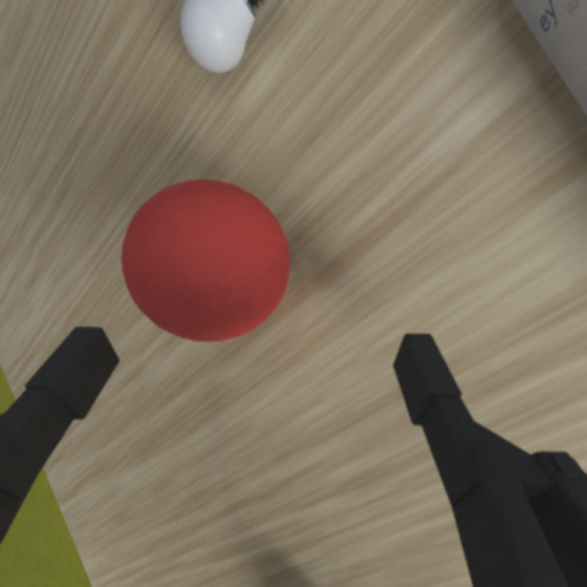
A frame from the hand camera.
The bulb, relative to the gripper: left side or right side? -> left
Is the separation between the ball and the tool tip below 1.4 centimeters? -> No.
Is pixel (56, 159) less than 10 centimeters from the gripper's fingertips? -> No.
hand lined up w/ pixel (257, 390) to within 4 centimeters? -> No.
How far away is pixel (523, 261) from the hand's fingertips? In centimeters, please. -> 10.3
